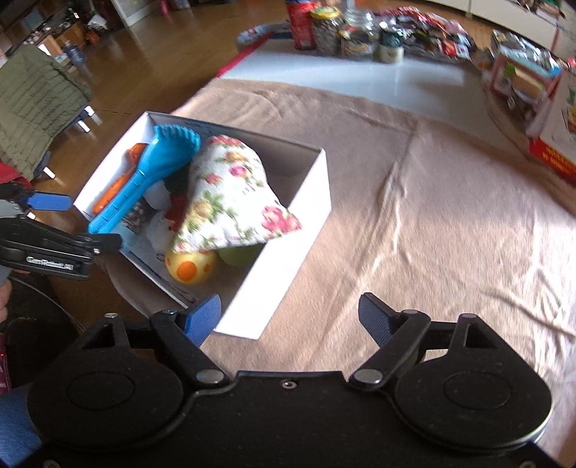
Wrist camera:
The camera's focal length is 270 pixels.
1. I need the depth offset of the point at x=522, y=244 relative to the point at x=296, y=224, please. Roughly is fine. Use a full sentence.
The point at x=522, y=244 is farther from the camera than the point at x=296, y=224 by 0.07m.
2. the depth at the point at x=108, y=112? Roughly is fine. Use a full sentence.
The picture puts the point at x=108, y=112 at a depth of 1.25m.
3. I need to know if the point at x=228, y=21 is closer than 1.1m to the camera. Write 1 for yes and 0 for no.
0
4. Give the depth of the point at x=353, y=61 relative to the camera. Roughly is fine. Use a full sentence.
The distance from the camera to the point at x=353, y=61 is 0.51m.
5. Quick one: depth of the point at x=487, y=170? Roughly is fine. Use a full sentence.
Relative to the camera, the point at x=487, y=170 sits at a depth of 0.34m.
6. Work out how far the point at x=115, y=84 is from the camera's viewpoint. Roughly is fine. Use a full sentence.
Relative to the camera, the point at x=115, y=84 sits at a depth of 1.47m.
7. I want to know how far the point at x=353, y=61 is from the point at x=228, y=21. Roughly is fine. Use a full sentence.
The distance of the point at x=353, y=61 from the point at x=228, y=21 is about 1.73m.
